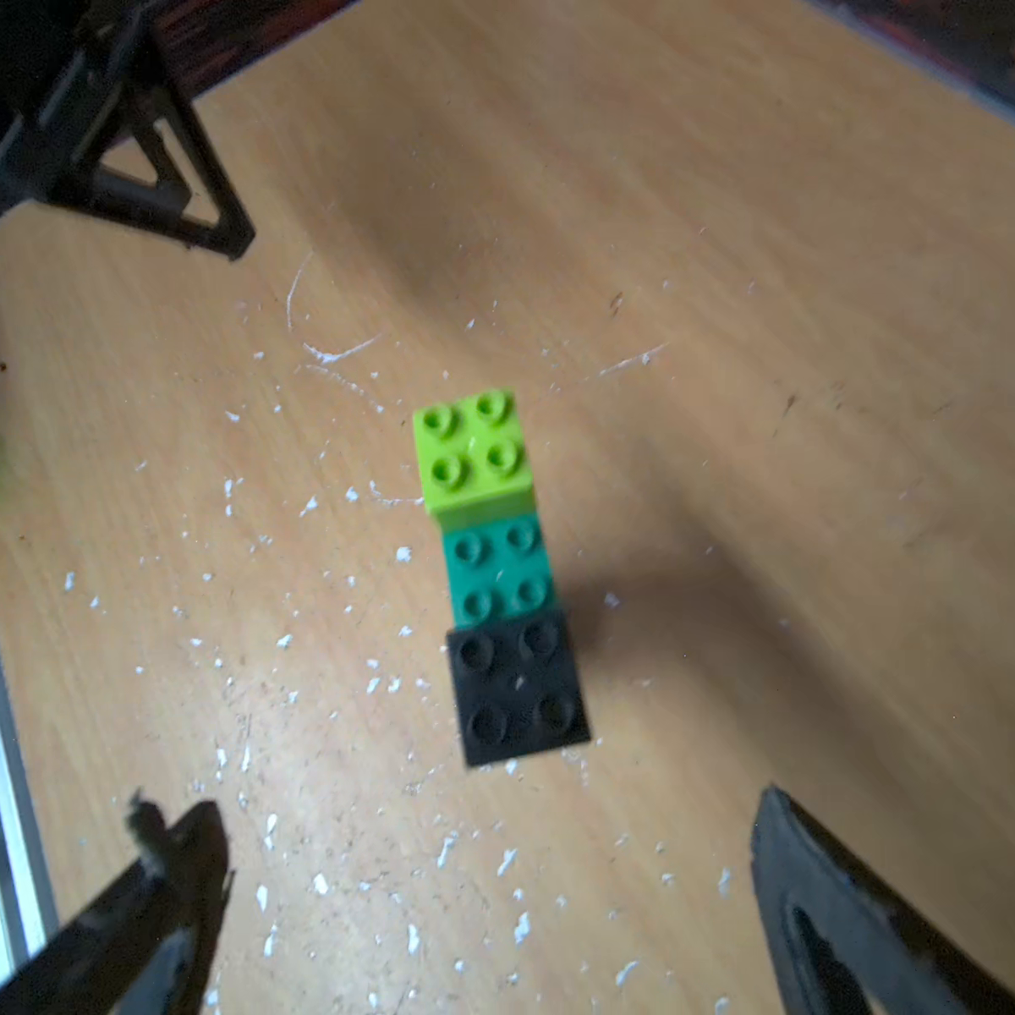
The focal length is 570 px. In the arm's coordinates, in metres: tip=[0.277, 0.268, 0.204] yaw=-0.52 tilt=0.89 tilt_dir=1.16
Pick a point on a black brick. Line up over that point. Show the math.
Black brick: at (519, 690)
Spot straight below the gripper: (531, 792)
Gap right in the picture ≈ 0.005 m (measured in the arm's xy plane; from this camera angle, the point appears left of the landing spot)
Gap up in the picture ≈ 0.025 m
Picture right, in the arm's axes = (cos(yaw), sin(yaw)) = (cos(-0.52), sin(-0.52)) = (0.868, -0.497)
Picture up, in the arm's axes = (-sin(yaw), cos(yaw)) = (0.497, 0.868)
Move = gap right × picture right + gap up × picture up = 0.005 × (0.868, -0.497) + 0.025 × (0.497, 0.868) = (0.017, 0.019) m
Target = tip + move = (0.277, 0.268) + (0.017, 0.019) = (0.294, 0.287) m
Distance to move = √(0.017² + 0.019²) = 0.025 m
Lined up before the move (within 0.02 m)? 0.025 ≥ 0.02, so no
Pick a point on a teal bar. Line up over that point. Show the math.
Teal bar: at (500, 567)
Spot straight below the gripper: (531, 792)
Gap right in the picture ≈ 0.000 m
Gap up in the picture ≈ 0.059 m
Picture right, in the arm's axes = (cos(yaw), sin(yaw)) = (cos(-0.52), sin(-0.52)) = (0.868, -0.497)
Picture up, in the arm's axes = (-sin(yaw), cos(yaw)) = (0.497, 0.868)
Move = gap right × picture right + gap up × picture up = 0.000 × (0.868, -0.497) + 0.059 × (0.497, 0.868) = (0.029, 0.051) m
Target = tip + move = (0.277, 0.268) + (0.029, 0.051) = (0.306, 0.319) m
Distance to move = √(0.029² + 0.051²) = 0.059 m
Lined up before the move (within 0.02 m)? 0.059 ≥ 0.02, so no
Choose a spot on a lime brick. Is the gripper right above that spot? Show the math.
Lime brick: at (475, 457)
Spot straight below the gripper: (531, 792)
Gap right in the picture ≈ -0.007 m
Gap up in the picture ≈ 0.086 m
Picture right, in the arm's axes = (cos(yaw), sin(yaw)) = (cos(-0.52), sin(-0.52)) = (0.868, -0.497)
Picture up, in the arm's axes = (-sin(yaw), cos(yaw)) = (0.497, 0.868)
Move = gap right × picture right + gap up × picture up = -0.007 × (0.868, -0.497) + 0.086 × (0.497, 0.868) = (0.037, 0.078) m
Target = tip + move = (0.277, 0.268) + (0.037, 0.078) = (0.314, 0.346) m
Distance to move = √(0.037² + 0.078²) = 0.086 m
Lined up (within 0.02 m)? 0.086 ≥ 0.02, so no
